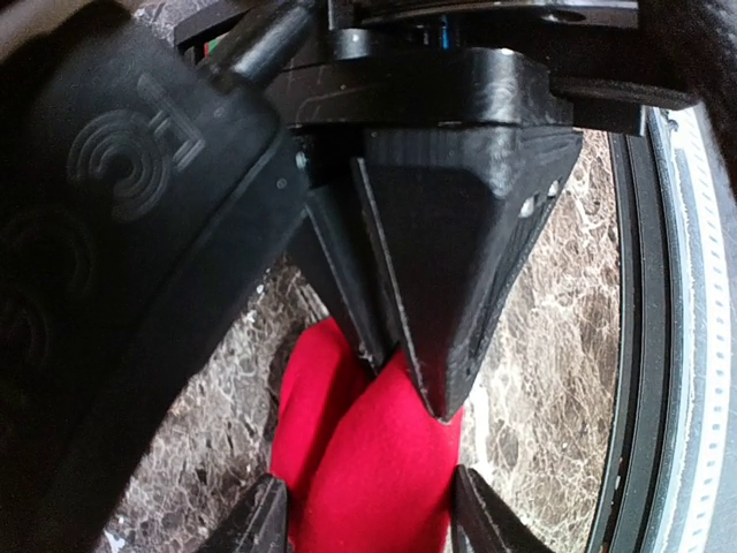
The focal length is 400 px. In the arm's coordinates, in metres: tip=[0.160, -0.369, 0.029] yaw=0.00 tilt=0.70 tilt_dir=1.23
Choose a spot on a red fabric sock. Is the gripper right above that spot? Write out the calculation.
Red fabric sock: pixel (366, 466)
Where the gripper would land: (367, 484)
Gap right in the image ≈ -0.003 m
Gap up in the image ≈ 0.007 m
Image right, in the arm's axes = (cos(yaw), sin(yaw)) = (cos(0.00), sin(0.00)) = (1.000, 0.000)
Image up, in the arm's axes = (-sin(yaw), cos(yaw)) = (0.000, 1.000)
Move = gap right * image right + gap up * image up = -0.003 * (1.000, 0.000) + 0.007 * (0.000, 1.000) = (-0.003, 0.007) m
Target = tip + move = (0.160, -0.369) + (-0.003, 0.007) = (0.157, -0.362) m
Distance to move = sqrt((-0.003)^2 + 0.007^2) = 0.008 m
Lined up (within 0.02 m)? 0.008 < 0.02, so yes
